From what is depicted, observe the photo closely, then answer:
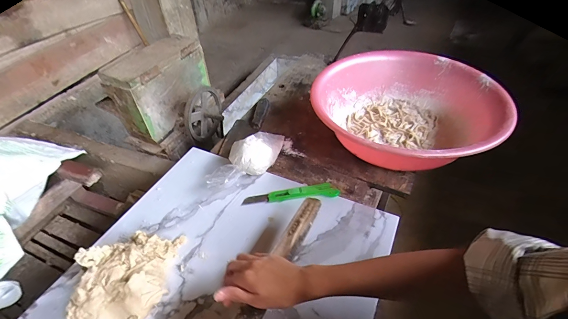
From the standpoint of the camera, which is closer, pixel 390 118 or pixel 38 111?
pixel 390 118

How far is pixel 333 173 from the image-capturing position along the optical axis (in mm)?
647

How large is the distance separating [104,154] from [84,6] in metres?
0.931

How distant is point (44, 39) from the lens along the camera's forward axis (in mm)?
1322

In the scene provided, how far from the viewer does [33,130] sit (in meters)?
1.171

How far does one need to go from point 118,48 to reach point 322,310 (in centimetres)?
184.1

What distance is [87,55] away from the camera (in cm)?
153.7

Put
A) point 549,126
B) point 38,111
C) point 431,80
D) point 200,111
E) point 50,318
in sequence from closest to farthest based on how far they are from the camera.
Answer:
1. point 50,318
2. point 549,126
3. point 431,80
4. point 200,111
5. point 38,111

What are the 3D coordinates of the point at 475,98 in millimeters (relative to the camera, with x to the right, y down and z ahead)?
(448, -143, 675)

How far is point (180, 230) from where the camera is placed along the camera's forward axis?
55.0 centimetres

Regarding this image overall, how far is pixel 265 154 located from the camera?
63.3 cm

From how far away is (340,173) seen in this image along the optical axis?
647mm

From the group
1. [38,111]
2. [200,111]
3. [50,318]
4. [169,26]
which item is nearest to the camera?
[50,318]

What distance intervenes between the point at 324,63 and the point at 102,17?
1.321 m

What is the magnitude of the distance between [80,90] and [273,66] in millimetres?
1419

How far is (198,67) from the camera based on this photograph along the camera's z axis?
1096 mm

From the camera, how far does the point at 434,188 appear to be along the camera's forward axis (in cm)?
60.4

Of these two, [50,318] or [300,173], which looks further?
[300,173]

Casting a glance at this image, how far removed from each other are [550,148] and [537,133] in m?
0.079

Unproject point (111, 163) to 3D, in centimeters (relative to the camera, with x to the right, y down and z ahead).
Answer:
(-61.7, 1.5, 103.5)

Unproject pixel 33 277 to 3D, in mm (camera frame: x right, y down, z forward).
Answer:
(-779, 368, 899)

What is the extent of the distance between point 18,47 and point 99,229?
90.0 cm

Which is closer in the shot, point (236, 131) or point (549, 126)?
point (549, 126)
